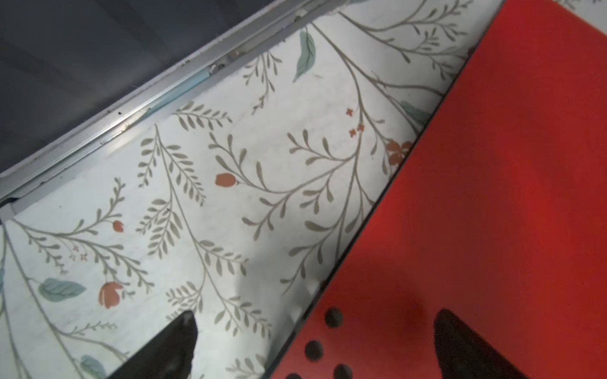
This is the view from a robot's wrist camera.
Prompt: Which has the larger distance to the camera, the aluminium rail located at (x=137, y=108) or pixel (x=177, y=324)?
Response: aluminium rail located at (x=137, y=108)

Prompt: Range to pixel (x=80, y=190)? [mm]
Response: 136

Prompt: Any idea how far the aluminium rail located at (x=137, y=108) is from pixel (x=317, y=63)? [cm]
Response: 10.3

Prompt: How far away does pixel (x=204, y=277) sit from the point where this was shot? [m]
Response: 0.127

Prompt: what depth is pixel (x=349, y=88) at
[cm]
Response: 13.0

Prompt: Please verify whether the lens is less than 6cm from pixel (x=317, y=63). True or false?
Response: false

